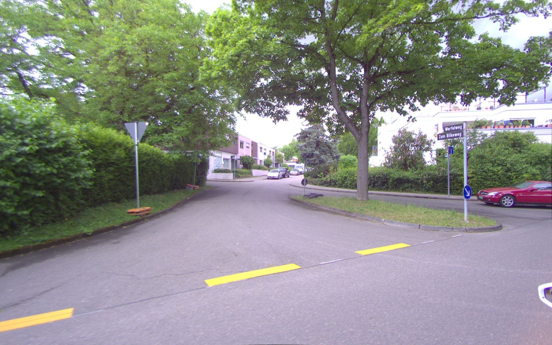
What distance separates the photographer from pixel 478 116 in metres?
26.3

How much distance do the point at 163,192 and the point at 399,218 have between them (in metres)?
11.8

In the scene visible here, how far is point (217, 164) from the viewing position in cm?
3773

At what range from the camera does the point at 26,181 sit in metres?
5.89

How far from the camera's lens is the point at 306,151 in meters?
28.0

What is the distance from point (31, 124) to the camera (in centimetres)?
609

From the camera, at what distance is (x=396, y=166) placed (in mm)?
21568

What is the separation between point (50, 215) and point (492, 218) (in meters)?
12.2

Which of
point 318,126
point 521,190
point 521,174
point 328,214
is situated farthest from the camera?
point 318,126

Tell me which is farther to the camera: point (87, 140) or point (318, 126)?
point (318, 126)

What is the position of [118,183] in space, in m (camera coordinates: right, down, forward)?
(-5.68, 0.32, 10.09)

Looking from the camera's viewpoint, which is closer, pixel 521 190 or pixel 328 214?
pixel 328 214

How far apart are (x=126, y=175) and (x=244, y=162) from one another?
34843 millimetres

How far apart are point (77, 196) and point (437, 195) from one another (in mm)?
17774

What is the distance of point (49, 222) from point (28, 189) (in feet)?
3.30

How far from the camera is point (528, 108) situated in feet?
91.8

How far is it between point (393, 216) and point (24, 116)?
31.6 feet

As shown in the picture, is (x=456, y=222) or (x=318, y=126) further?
(x=318, y=126)

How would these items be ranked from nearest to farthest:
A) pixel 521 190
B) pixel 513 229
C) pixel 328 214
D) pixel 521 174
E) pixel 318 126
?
pixel 513 229 → pixel 328 214 → pixel 521 190 → pixel 521 174 → pixel 318 126

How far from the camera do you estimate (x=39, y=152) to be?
613 cm

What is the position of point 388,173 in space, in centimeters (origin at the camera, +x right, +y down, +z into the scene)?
(802, -7, 2054)

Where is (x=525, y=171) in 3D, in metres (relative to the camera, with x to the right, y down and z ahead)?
(15.59, -0.19, 17.84)

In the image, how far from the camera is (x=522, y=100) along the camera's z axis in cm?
2792
